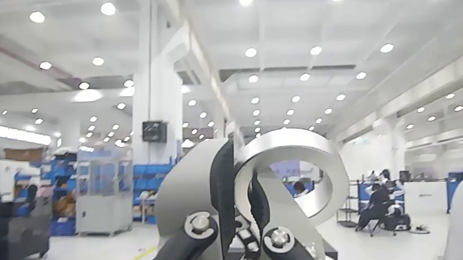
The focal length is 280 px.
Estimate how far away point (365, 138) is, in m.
7.80
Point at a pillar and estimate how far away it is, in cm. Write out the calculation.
Position in the image: (158, 85)
Opposite edges: (134, 79), (181, 79)
Apparent size = 181 − 134 = 47 px
Physical size ≈ 109.7 cm
Depth = focal length × physical size ÷ apparent size = 280 × 109.7 ÷ 47 = 653.5 cm
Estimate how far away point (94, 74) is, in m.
7.66
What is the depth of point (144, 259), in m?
4.33
